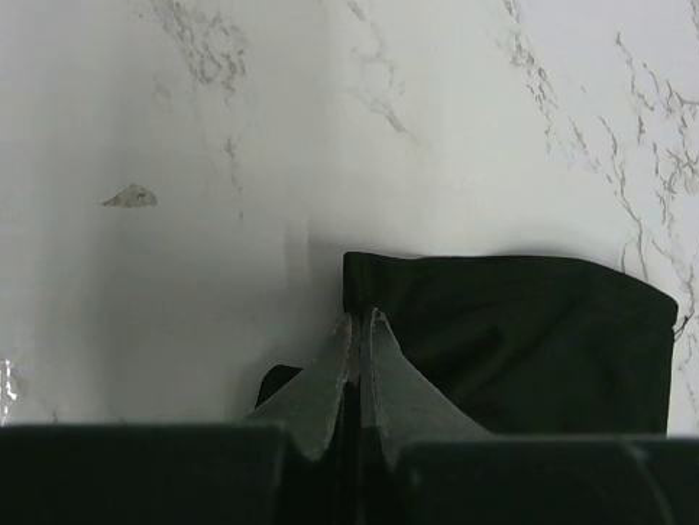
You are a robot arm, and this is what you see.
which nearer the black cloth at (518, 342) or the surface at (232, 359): surface at (232, 359)
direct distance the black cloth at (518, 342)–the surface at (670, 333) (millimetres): 73
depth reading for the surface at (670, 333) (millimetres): 206
